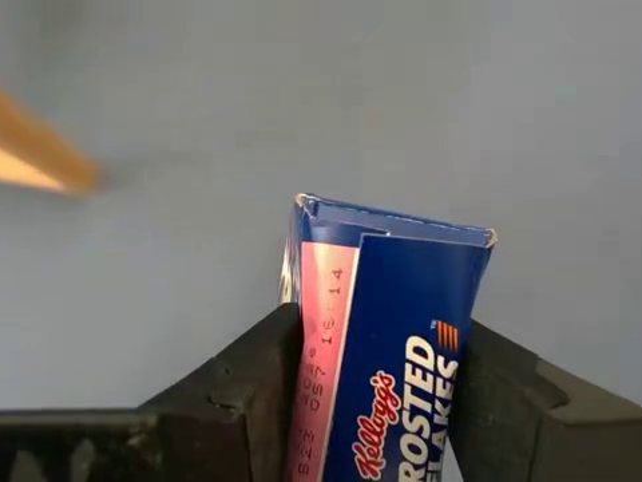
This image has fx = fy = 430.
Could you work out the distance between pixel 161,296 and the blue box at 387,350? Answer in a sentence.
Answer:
That's roughly 206 mm.
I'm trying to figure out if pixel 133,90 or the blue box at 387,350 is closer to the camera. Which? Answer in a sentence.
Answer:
The nearer one is the blue box at 387,350.
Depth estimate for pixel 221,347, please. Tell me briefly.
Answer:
Close to 251 mm.
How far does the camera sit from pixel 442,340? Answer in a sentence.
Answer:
It's roughly 78 mm from the lens.
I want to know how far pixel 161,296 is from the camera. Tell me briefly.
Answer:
Roughly 254 mm from the viewpoint.
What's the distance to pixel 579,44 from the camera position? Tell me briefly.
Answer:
Roughly 302 mm.
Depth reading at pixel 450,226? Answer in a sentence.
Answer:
It's 82 mm away.
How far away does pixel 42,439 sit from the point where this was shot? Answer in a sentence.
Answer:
It's roughly 35 mm from the lens.
